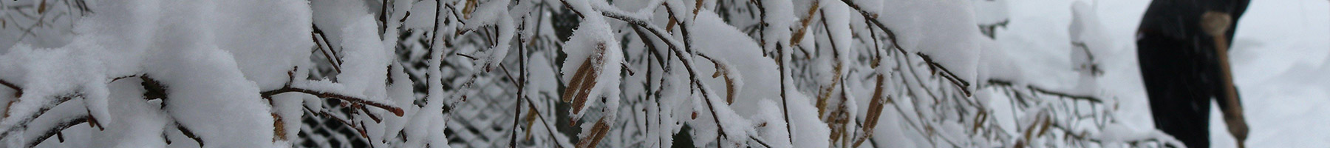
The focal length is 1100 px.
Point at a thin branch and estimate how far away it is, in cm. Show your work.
Location: (332, 96)
Edge pixels: (259, 92), (400, 108)
Size in the image = √((400 - 259)² + (108 - 92)²) = 142 px
Real size ≈ 14.0 cm
Distance = focal length × real size / size in the image = 1100 × 14.0 / 142 = 108.5 cm
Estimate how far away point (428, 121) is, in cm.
132.7
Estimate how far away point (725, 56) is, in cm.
161.6
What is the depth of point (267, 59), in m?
1.120
